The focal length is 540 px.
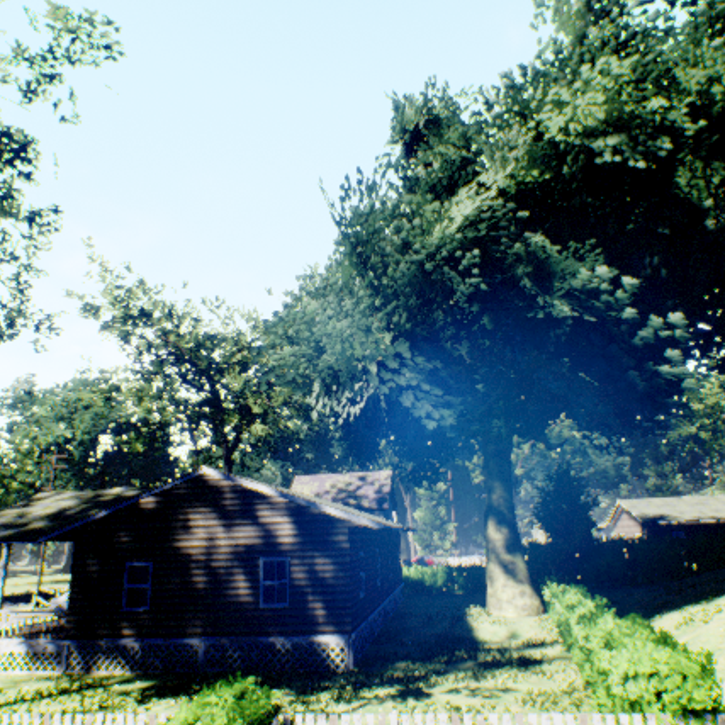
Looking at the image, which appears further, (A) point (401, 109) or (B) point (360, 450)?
(B) point (360, 450)

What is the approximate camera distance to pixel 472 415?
22324 mm

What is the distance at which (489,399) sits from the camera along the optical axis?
22290 millimetres

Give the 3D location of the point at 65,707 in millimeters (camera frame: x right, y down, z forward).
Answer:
(-8044, 9358, 14768)

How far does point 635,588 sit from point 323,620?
27264 mm

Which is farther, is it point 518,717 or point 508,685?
point 508,685

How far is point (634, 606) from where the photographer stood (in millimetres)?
27174

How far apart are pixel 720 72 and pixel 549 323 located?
13603mm

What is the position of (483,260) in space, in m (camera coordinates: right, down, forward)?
(4.51, -3.78, 20.20)

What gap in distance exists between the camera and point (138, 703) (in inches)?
571

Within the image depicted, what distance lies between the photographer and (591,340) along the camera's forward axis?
18636 mm

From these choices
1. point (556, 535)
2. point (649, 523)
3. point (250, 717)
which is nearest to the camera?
point (250, 717)

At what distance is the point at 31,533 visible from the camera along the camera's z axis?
66.6 ft

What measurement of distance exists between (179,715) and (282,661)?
11.4m

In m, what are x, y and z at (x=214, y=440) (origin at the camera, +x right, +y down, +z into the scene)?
(-11.21, 5.97, 41.51)

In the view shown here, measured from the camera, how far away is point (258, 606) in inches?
722

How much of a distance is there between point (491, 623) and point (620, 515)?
39.1 m

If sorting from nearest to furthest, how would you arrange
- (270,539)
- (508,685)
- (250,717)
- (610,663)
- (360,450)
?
(250,717), (610,663), (508,685), (270,539), (360,450)

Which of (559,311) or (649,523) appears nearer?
(559,311)

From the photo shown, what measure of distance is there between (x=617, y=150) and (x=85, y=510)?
26423mm

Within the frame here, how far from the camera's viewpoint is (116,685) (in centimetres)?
1672

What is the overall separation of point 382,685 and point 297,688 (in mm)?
2452

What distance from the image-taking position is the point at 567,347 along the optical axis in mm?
18518
